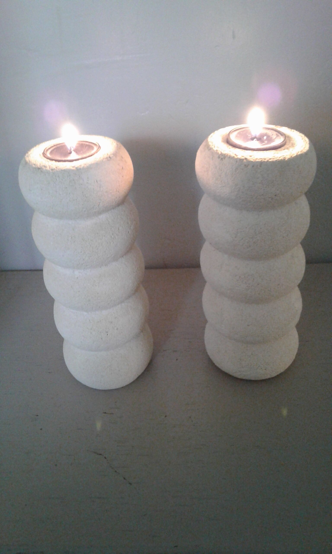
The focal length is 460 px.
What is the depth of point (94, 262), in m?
0.328
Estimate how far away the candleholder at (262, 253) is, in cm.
36.6
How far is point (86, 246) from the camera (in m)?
0.328
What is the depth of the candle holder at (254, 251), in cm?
36.6
